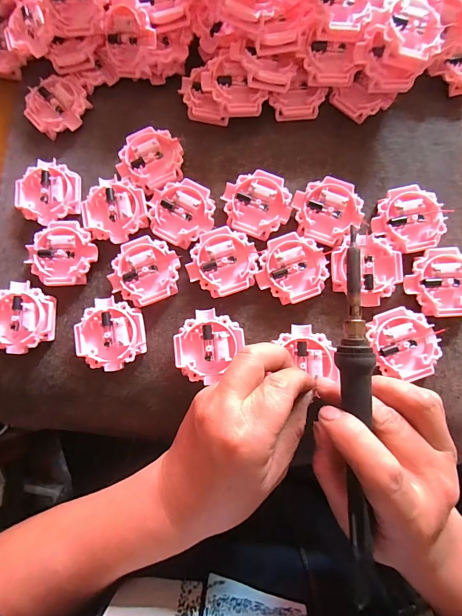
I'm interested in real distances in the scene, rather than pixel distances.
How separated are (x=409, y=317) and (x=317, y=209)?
0.108m

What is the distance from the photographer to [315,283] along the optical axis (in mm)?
260

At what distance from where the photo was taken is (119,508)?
0.754ft

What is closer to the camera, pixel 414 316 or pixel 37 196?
pixel 414 316

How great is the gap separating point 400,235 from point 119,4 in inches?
11.26

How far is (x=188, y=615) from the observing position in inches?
8.90

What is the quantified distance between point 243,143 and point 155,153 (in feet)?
0.252

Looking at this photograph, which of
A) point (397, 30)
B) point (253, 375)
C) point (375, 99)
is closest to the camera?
point (253, 375)

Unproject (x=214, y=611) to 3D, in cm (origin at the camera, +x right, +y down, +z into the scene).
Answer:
(-1.2, 21.0, 23.4)

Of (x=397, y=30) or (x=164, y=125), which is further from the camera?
(x=164, y=125)

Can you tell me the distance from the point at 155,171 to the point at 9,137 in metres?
0.150

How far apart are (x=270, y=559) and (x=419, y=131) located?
392 millimetres

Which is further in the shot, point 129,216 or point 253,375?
point 129,216

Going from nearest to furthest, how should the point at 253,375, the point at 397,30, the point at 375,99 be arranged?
the point at 253,375 → the point at 397,30 → the point at 375,99

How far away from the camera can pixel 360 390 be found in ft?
0.632

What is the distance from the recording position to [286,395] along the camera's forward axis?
201 mm

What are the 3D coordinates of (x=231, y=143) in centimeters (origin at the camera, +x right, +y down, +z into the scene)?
(0.1, -14.4, 29.6)

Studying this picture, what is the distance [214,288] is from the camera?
0.265m

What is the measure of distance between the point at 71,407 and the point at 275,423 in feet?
0.593

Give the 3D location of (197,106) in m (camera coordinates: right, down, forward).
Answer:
(-0.028, -0.172, 0.289)

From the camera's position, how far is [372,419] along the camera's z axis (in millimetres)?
195

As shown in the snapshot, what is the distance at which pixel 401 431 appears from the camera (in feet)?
0.632

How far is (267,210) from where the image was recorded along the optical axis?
0.889 ft
